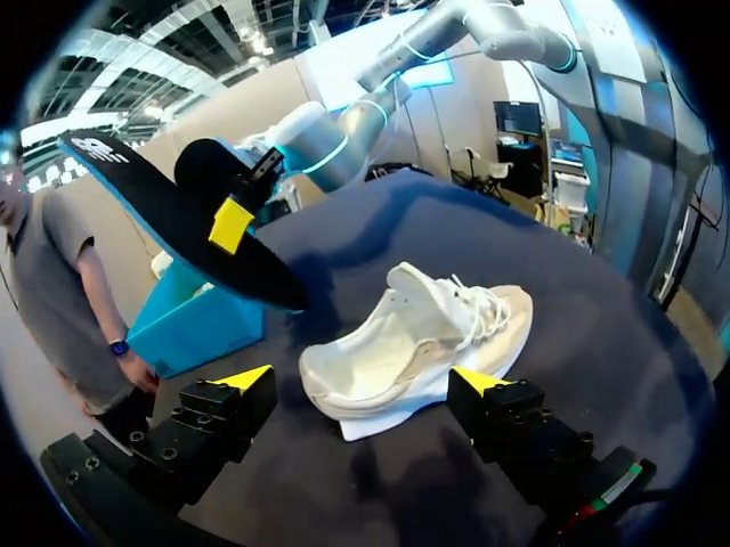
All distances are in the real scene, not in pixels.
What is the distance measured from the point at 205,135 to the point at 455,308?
2.712 meters

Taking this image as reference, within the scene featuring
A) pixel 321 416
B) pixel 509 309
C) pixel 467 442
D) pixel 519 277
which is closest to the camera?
pixel 467 442

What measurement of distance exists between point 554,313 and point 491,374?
159 millimetres

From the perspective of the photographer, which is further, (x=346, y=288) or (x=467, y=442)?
(x=346, y=288)

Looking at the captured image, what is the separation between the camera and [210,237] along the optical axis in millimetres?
133

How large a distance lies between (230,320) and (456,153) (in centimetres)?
211.1

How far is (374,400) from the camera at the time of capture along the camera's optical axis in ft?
0.645

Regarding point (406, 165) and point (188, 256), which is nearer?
point (188, 256)

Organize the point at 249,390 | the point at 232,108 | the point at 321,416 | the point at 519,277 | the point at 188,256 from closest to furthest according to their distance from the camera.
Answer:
1. the point at 249,390
2. the point at 188,256
3. the point at 321,416
4. the point at 519,277
5. the point at 232,108

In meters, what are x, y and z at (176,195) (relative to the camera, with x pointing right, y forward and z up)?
(-0.133, 0.127, 0.060)

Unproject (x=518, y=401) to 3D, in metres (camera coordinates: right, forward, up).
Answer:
(0.053, 0.062, -0.042)

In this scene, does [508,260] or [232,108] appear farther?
[232,108]

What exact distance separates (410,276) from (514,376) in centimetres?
19.3

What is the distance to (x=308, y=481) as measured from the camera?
0.664ft

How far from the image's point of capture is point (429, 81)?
47.34 inches

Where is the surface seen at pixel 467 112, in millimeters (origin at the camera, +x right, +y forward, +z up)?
(1038, 1808, 1664)

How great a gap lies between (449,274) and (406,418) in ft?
0.850

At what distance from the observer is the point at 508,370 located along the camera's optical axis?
0.794 ft

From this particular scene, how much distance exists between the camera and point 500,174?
1696 mm

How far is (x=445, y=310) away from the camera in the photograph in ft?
0.559

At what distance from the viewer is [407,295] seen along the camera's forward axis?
9.06 inches

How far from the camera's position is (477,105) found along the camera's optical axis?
1778 mm

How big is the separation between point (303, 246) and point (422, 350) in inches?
21.21
